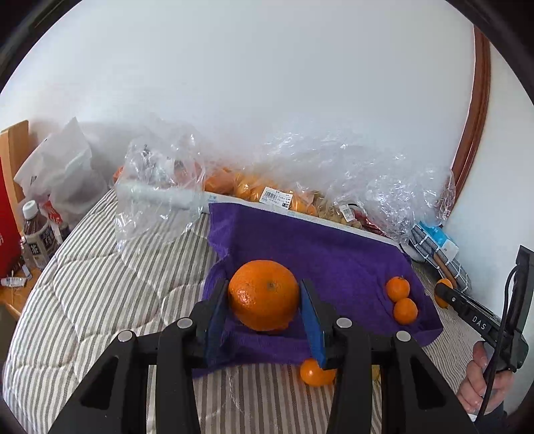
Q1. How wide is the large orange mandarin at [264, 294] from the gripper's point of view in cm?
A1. About 3.9 cm across.

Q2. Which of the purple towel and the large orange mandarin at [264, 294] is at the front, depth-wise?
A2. The large orange mandarin is the nearer one.

